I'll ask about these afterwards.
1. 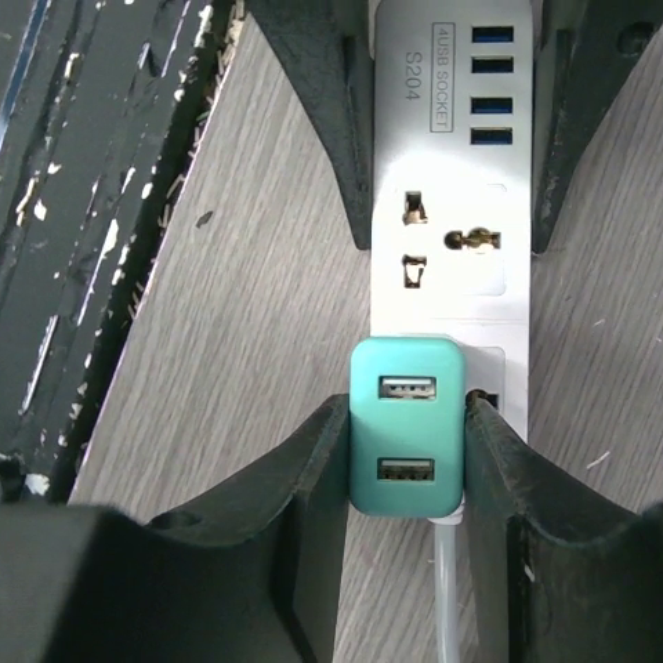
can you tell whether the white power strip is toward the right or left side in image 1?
Right

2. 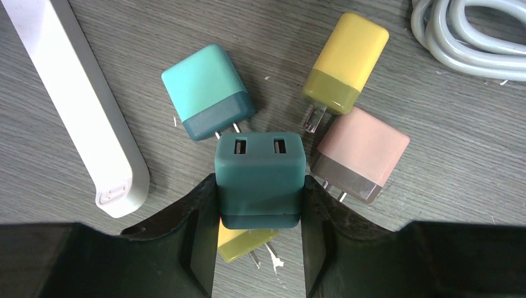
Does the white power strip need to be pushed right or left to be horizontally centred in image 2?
Right

